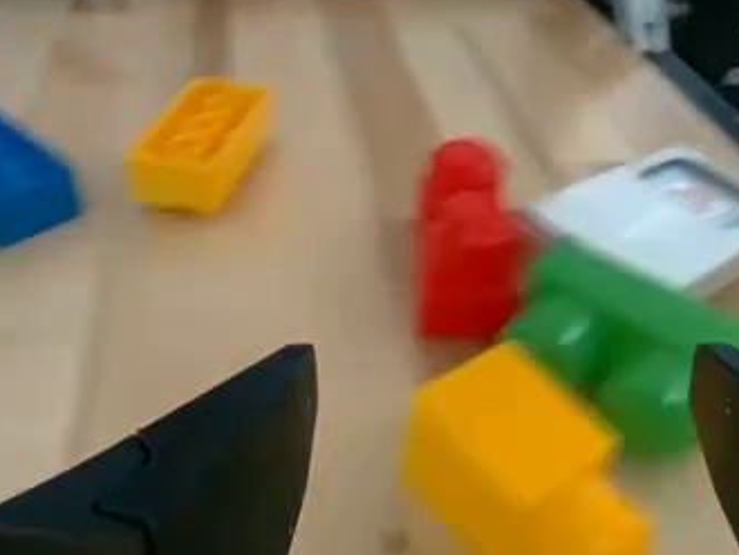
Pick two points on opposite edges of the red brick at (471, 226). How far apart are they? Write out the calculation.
Actual span ≈ 6.8 cm
Endpoints: (471, 139), (471, 341)
Apparent span = 341 − 139 = 202 px
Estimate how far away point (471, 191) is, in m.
0.229
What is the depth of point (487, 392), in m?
0.171
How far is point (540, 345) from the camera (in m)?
0.199
